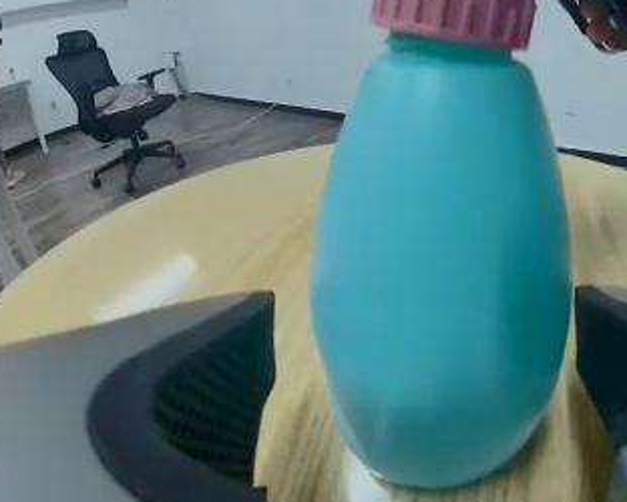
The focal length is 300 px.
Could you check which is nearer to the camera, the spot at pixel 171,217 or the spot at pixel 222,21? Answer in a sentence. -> That would be the spot at pixel 171,217.
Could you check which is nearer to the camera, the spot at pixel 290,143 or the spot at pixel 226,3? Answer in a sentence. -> That would be the spot at pixel 290,143.
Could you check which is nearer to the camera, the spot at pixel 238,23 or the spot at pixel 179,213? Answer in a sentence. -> That would be the spot at pixel 179,213.
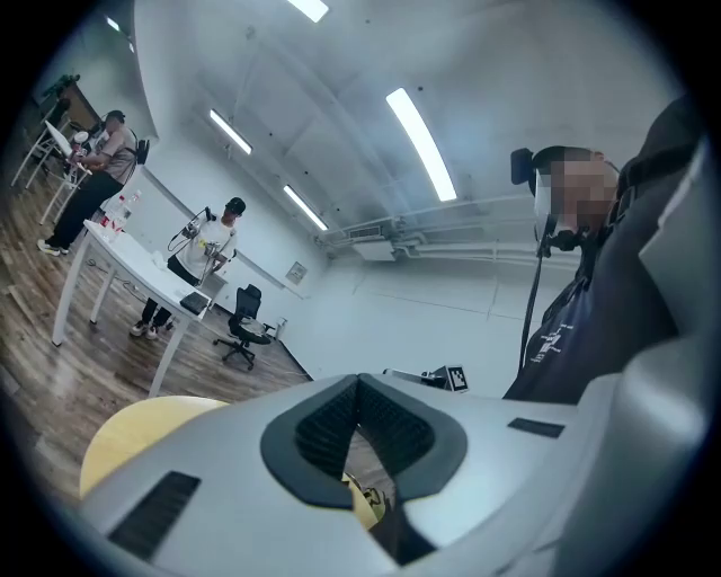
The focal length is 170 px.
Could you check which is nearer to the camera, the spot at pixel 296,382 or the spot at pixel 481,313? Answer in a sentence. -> That would be the spot at pixel 481,313.
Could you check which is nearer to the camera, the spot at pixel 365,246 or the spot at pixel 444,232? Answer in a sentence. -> That would be the spot at pixel 444,232.
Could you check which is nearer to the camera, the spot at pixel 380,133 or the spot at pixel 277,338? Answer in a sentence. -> That would be the spot at pixel 380,133.
